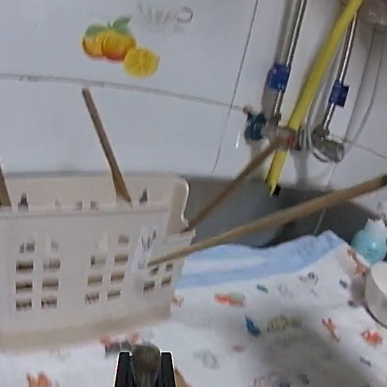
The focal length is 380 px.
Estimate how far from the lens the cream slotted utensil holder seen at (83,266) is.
Somewhere near 29.2 cm.
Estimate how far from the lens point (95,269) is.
Somewhere near 30.0 cm.
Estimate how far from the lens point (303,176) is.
Somewhere near 70.0 cm.
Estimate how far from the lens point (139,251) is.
Somewhere near 32.2 cm.
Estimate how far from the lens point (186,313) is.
Somewhere near 41.3 cm.
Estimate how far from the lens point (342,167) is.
Somewhere near 73.8 cm.
